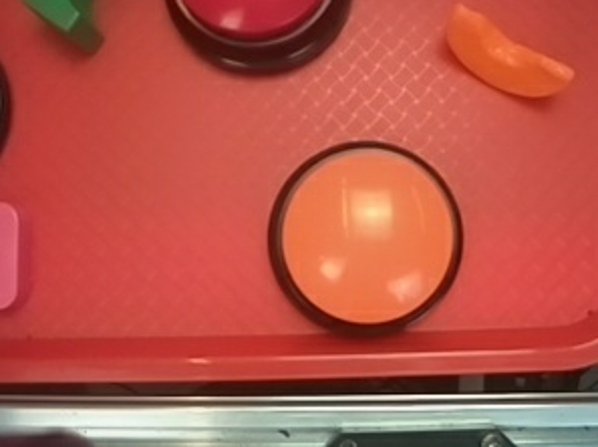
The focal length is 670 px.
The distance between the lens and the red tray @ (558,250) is 30.6 centimetres.
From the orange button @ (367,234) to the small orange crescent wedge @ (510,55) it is 10.6 centimetres.
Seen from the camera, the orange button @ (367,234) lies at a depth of 27.9 centimetres.
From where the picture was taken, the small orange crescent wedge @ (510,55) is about 29.4 centimetres away.
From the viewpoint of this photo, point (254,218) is 31.8 centimetres away.
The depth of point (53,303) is 32.4 centimetres.
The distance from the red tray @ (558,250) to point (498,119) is 6.9 centimetres.
